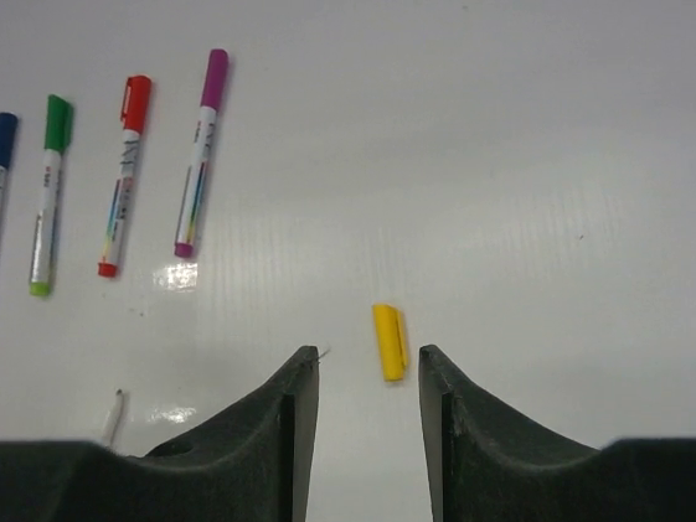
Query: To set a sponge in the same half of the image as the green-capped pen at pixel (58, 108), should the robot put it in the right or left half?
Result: Left.
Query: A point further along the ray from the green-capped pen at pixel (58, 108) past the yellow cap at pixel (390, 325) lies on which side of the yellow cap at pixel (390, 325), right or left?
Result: Right.
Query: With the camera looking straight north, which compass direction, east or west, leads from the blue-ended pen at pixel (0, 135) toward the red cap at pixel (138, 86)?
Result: East.
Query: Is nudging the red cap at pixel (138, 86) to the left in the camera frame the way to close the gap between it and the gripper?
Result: No.
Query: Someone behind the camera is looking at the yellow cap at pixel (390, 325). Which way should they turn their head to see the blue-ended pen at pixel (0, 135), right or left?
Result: Left.
